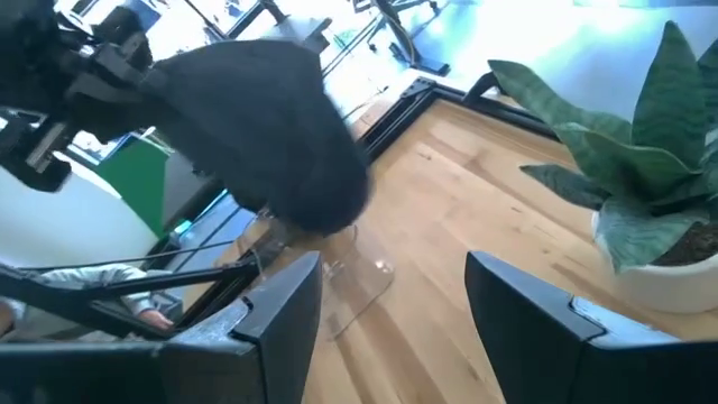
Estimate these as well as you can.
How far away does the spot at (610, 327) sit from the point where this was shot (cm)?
About 6.2 centimeters
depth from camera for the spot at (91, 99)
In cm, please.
About 28.9 centimeters
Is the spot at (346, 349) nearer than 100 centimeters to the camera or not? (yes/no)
Yes
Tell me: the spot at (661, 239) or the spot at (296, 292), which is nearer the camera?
The spot at (296, 292)
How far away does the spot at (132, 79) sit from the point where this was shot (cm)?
About 30.7 centimeters
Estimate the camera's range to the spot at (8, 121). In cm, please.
About 25.5 centimeters
